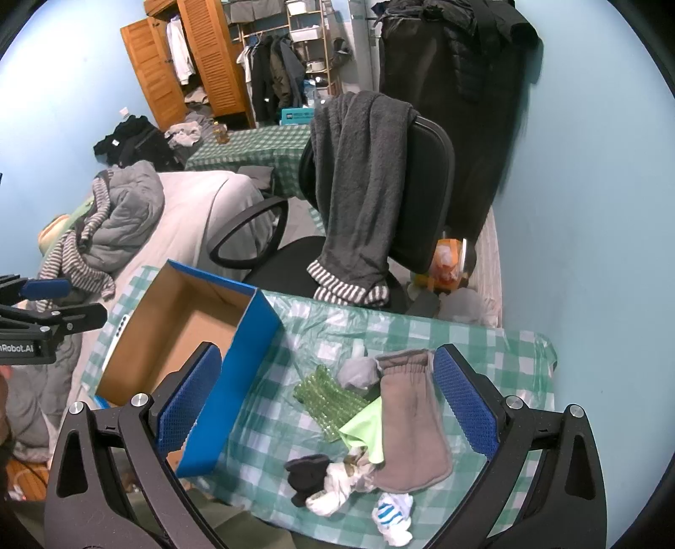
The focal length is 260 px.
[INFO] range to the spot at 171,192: 50 in
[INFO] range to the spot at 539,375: 12 in
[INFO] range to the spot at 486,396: 3 in
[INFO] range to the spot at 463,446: 11 in
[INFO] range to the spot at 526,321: 20 in
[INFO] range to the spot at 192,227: 41 in
